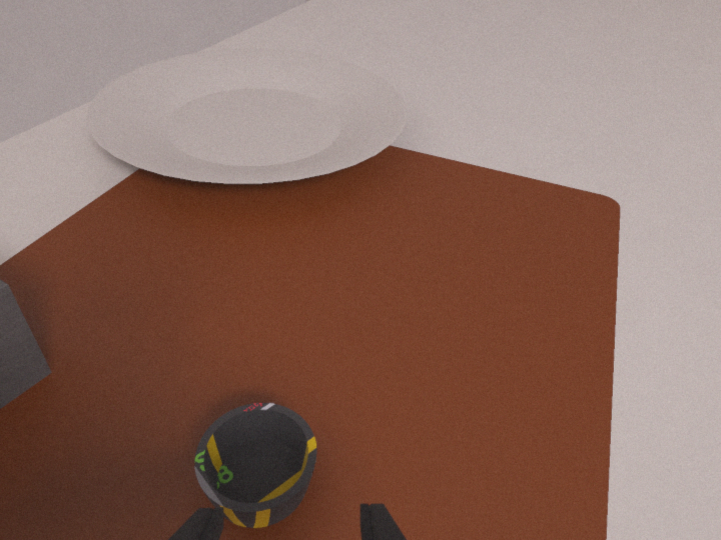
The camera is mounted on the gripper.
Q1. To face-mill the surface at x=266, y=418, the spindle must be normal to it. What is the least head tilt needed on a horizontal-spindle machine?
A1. 8°.

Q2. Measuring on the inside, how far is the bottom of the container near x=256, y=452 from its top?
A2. 15 mm.

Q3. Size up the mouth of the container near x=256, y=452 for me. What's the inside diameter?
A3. 35 mm.

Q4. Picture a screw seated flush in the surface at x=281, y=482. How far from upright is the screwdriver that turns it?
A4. 0°.

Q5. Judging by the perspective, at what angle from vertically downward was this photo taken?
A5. 49°.

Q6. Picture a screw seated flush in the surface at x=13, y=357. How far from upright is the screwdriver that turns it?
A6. 90°.

